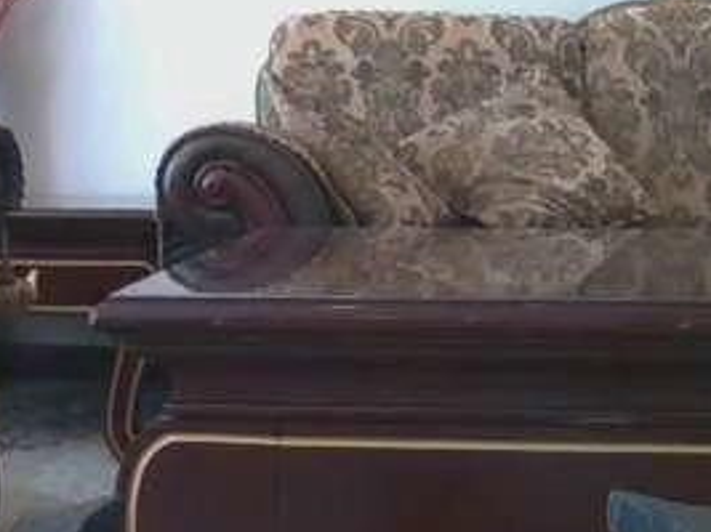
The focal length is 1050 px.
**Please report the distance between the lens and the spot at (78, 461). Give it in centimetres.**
202.6 centimetres

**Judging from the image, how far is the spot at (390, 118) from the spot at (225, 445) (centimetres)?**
174.4 centimetres

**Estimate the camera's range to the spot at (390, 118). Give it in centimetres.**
240.8 centimetres

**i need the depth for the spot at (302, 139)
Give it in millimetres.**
1951 millimetres

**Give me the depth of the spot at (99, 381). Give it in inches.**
107.1 inches

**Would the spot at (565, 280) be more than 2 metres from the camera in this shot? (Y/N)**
N

